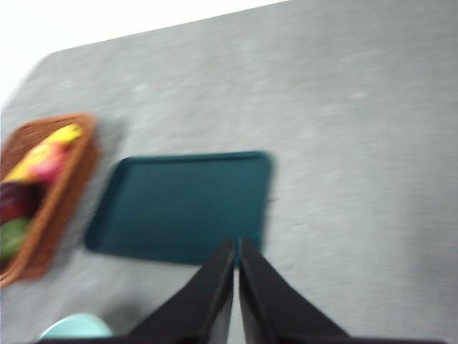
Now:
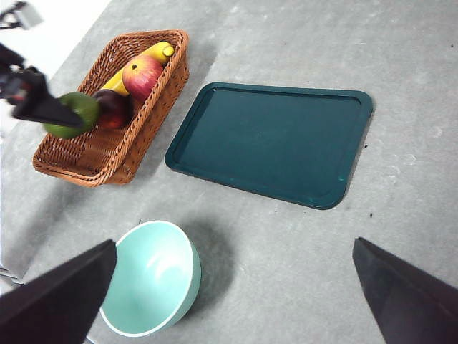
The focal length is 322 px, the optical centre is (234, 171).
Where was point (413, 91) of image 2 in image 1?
[303, 145]
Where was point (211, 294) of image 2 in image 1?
out of view
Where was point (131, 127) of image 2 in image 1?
[39, 218]
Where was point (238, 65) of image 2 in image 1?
[149, 138]
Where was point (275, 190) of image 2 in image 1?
[197, 257]
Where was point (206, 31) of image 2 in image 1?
[115, 109]
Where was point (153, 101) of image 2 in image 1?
[60, 187]
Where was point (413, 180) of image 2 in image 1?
[316, 225]
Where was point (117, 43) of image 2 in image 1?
[18, 133]
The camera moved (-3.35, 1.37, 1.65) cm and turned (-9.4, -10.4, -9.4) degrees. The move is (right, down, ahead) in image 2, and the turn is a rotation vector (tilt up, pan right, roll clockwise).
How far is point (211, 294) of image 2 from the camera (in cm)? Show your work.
In image 1: out of view, so can't triangulate
Depth ~ 36.4 cm
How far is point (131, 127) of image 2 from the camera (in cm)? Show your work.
In image 1: (39, 218)
Lens distortion: small
Without the rotation = (39, 218) rotated by (9.4, 10.4, 9.4) degrees = (112, 138)
Disparity in x = 112 - 131 = -19 px
Pixels from centre = 112 - 234 = -122 px
Depth = (focal length * move right - pixels from centre * move ahead) / disparity = (322 * (-3.35) - (-122) * 1.65) / (-19) = (-1078.7 - (-201.3)) / (-19) = -877.4 / (-19) = 46.2 cm
